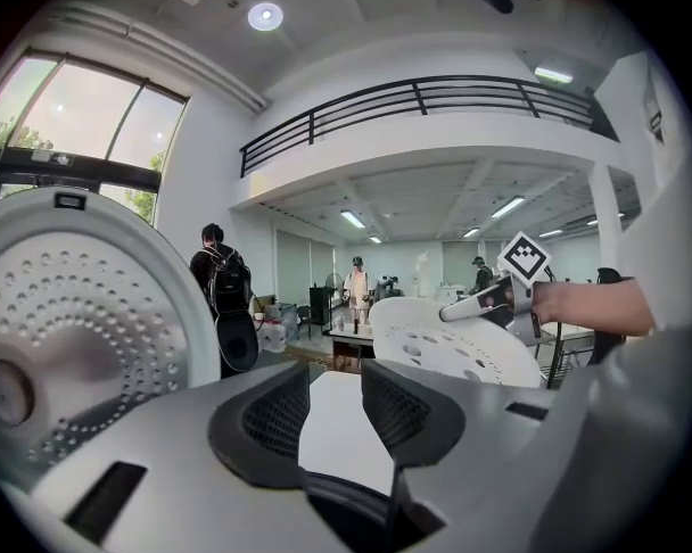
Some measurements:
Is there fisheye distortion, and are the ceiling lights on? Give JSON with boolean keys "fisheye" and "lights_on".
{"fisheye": true, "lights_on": true}
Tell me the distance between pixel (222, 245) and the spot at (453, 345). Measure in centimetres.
160 cm
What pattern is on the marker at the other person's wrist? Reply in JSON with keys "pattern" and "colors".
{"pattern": "checkered squares", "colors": ["black", "white"]}
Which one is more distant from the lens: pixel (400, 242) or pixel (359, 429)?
Pixel (400, 242)
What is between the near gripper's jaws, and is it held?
A white surface, apparently not held
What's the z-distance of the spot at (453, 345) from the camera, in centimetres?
23 cm
